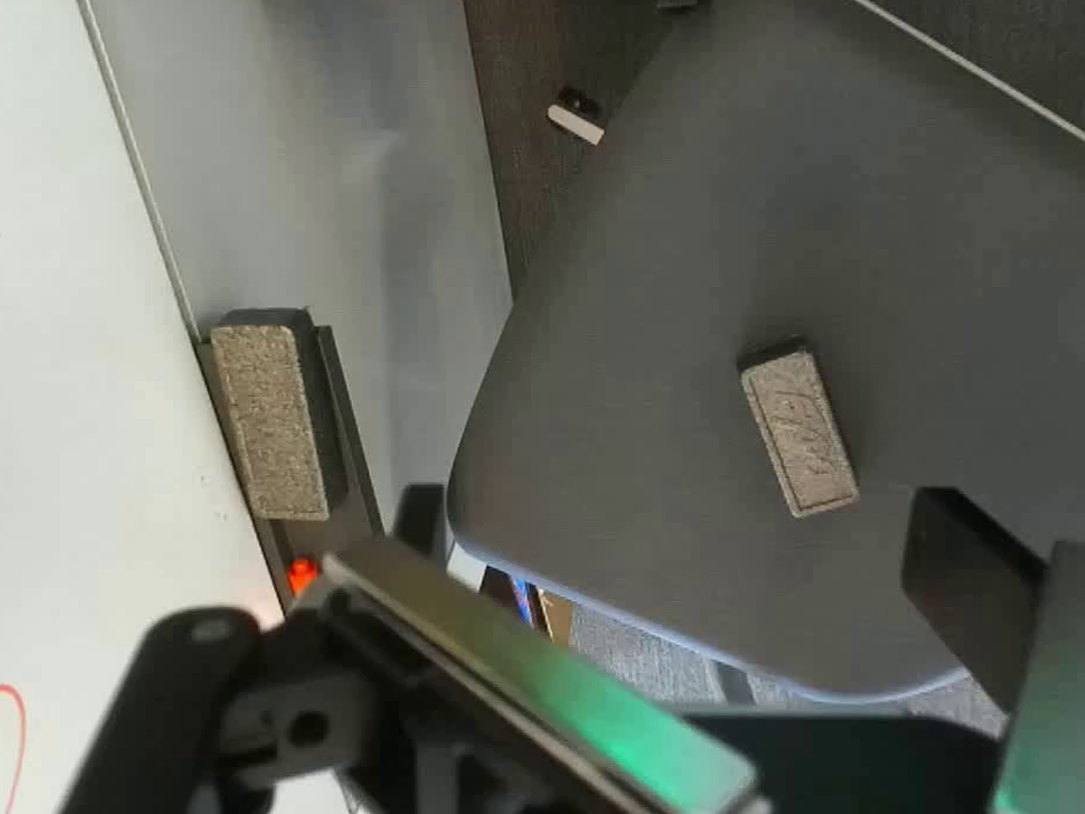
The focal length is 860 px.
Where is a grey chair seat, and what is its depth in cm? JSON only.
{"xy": [833, 198], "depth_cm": 55.2}
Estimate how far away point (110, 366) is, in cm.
43.0
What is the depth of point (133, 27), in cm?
47.6
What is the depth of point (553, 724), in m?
0.08
